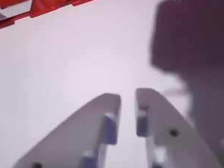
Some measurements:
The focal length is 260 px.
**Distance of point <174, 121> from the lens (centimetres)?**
Estimated at 8.3 centimetres.

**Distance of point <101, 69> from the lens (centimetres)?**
Estimated at 22.0 centimetres.

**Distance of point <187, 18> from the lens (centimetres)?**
Estimated at 20.4 centimetres.

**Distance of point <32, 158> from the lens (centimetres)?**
Estimated at 6.7 centimetres.

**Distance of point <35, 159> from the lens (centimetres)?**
Estimated at 6.7 centimetres.

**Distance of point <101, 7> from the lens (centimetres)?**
Estimated at 20.9 centimetres.

